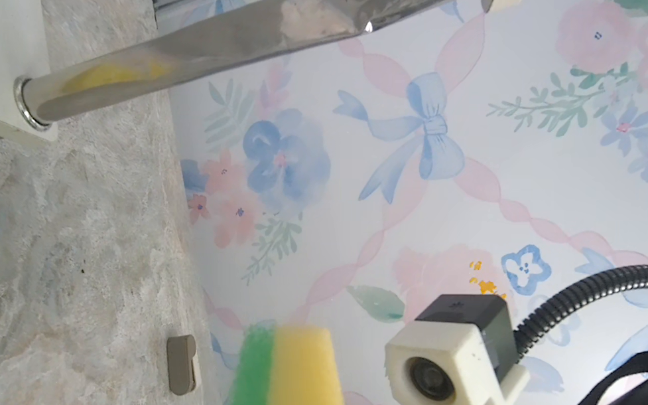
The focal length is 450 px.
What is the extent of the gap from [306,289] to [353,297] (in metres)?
0.074

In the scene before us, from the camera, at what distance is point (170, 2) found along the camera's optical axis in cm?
73.7

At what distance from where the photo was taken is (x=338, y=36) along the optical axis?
0.256 m

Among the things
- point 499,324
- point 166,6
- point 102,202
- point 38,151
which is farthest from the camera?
point 166,6

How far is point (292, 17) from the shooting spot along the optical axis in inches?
10.10

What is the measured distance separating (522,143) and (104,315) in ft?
1.907

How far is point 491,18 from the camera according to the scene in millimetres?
704

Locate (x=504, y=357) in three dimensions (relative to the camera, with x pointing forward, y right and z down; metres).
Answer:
(0.181, 0.071, 0.059)

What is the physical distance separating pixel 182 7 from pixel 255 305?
1.497ft

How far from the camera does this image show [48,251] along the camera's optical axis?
1.119 ft

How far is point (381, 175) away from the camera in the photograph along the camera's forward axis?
2.293 ft

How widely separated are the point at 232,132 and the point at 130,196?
274mm

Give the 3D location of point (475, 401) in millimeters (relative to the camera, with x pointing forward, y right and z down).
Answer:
(159, 54, 68)

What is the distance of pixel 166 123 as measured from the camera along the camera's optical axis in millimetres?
636

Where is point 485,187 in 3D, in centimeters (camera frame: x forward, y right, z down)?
(67.7, 22.2, -1.2)

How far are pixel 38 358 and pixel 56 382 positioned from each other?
25 millimetres

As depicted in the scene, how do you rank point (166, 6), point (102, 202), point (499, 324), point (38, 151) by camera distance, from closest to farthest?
point (499, 324)
point (38, 151)
point (102, 202)
point (166, 6)

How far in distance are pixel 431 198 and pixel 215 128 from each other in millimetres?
355

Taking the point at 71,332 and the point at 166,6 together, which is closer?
the point at 71,332

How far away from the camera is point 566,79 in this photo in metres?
0.681

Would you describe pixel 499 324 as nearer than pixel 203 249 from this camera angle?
Yes

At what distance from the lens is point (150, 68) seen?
26.3cm

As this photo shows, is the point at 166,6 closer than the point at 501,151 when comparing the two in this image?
No
